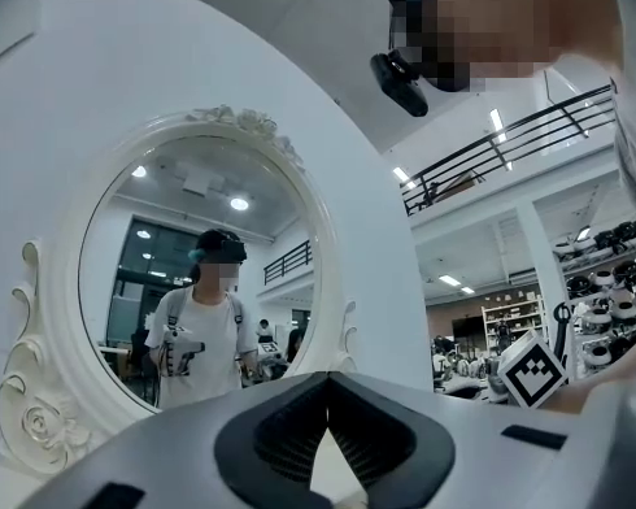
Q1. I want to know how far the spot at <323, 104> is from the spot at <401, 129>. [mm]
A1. Estimated: 3567 millimetres.

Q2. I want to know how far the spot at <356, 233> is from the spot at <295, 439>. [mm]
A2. Estimated: 548 millimetres.

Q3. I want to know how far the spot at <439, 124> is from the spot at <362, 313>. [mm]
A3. Estimated: 4363 millimetres.

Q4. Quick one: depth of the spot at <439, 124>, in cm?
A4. 306.9 centimetres from the camera.

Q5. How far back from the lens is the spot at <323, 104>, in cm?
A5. It's 79.5 centimetres away.

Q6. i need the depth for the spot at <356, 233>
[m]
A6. The spot at <356, 233> sits about 0.577 metres away.

